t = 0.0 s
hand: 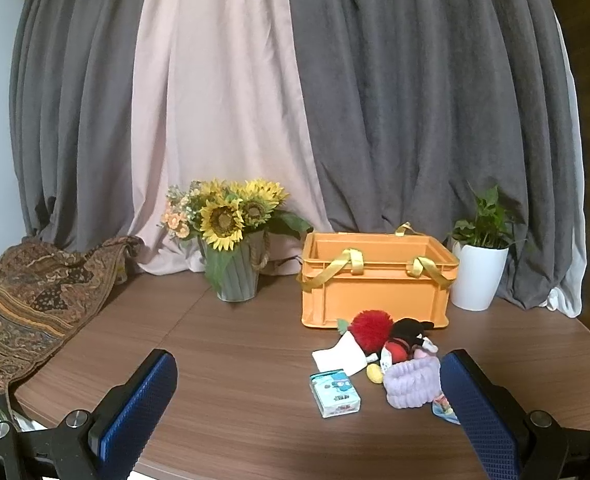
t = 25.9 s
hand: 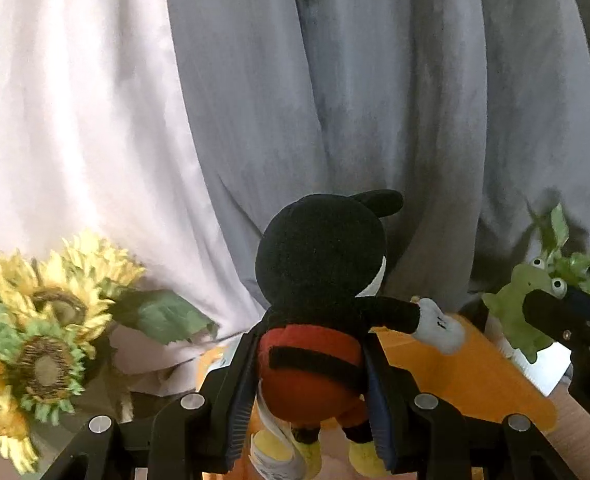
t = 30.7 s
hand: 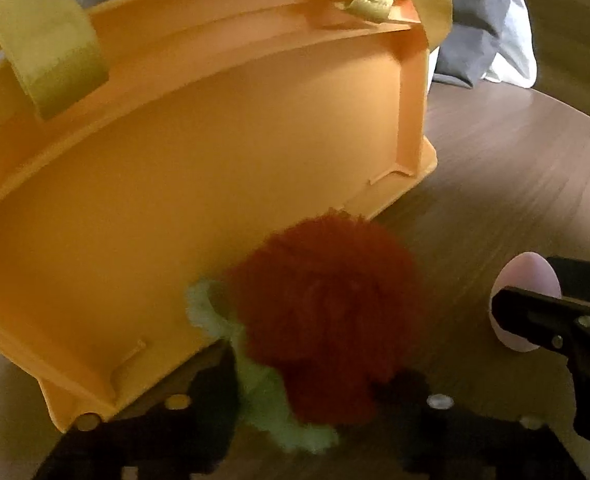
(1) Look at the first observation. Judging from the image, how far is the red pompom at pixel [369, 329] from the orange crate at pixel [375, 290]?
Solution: 0.089 m
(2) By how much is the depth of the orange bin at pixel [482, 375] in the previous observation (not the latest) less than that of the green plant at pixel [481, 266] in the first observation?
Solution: 0.324 m
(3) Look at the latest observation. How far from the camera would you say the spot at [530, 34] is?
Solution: 0.313 m
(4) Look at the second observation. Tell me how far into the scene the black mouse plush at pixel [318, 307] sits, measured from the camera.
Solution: 0.108 m
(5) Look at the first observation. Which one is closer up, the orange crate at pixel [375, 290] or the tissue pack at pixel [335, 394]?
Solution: the tissue pack
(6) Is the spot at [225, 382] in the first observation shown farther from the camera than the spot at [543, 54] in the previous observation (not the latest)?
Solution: yes
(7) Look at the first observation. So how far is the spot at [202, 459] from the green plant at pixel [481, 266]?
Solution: 0.607 m
